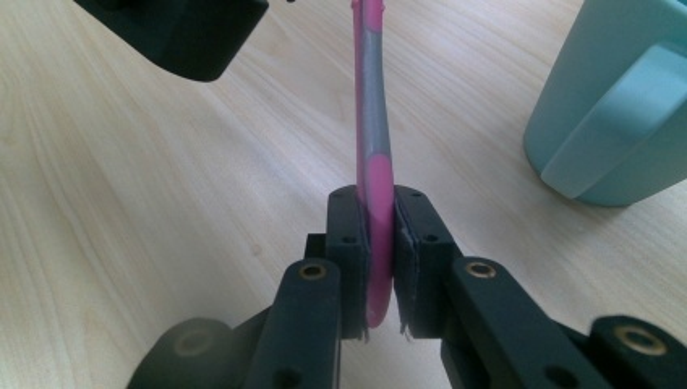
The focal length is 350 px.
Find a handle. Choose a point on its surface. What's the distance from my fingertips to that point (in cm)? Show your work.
Where the fingertips would meet: pixel (370, 221), depth ≈ 11.2 cm
Handle: pixel (645, 98), depth ≈ 9.9 cm
Forward = object depth - fingertip depth = 9.9 - 11.2 = -1.3 cm
Right of the fingertips ≈ 7.7 cm
Down from the fingertips ≈ -3.6 cm
Distance = √(forward² + right² + down²) = √((-1.3)² + 7.7² + (-3.6)²) = 8.6 cm
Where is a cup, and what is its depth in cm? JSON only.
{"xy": [606, 125], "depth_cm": 10.6}
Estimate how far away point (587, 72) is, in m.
0.135
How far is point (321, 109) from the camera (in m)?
0.220
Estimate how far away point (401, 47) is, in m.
0.246
